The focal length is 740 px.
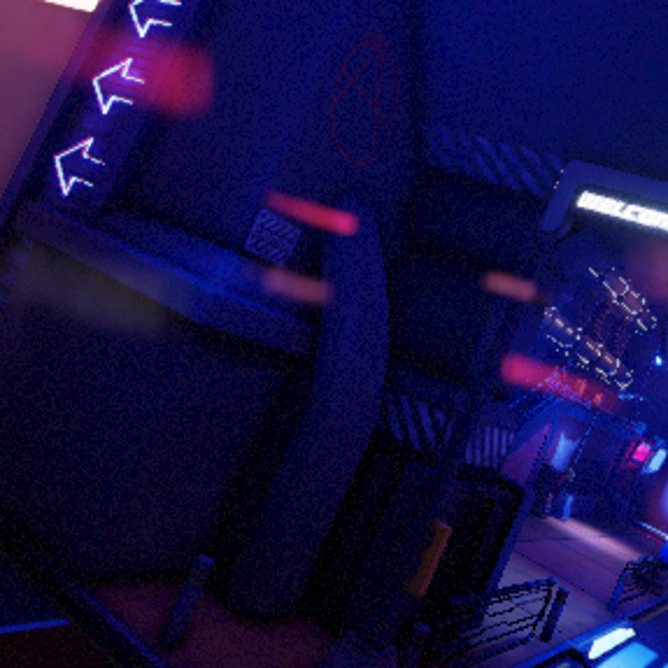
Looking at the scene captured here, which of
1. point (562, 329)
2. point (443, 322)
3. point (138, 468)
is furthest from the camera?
point (562, 329)

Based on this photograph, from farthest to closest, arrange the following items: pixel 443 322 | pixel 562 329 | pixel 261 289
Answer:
pixel 562 329 → pixel 443 322 → pixel 261 289

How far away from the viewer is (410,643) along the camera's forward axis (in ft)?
31.9

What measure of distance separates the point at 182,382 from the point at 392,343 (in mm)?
4222

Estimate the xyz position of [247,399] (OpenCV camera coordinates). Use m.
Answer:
(-1.14, 0.88, 10.83)

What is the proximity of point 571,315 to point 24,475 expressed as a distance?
3693cm

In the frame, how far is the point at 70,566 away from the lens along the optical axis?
9.90m

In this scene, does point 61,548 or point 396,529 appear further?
point 396,529

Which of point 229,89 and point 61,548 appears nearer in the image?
point 61,548

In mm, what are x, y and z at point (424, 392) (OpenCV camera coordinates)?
(1508, 894, 11834)

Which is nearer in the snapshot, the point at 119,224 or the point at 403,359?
the point at 119,224

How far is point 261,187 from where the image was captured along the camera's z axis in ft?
33.4

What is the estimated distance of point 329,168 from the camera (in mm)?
10978

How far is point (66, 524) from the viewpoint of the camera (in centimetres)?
1012

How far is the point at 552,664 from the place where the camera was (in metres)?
14.2

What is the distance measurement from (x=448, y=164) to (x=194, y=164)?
4119 mm

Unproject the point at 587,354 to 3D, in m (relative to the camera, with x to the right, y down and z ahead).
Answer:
(16.07, 1.23, 45.25)

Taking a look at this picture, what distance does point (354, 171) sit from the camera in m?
11.4

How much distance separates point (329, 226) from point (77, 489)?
492 centimetres

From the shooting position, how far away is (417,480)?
11.0 m

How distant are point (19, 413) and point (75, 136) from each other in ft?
15.2

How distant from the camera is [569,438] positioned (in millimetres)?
31645

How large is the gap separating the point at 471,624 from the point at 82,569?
23.4 ft
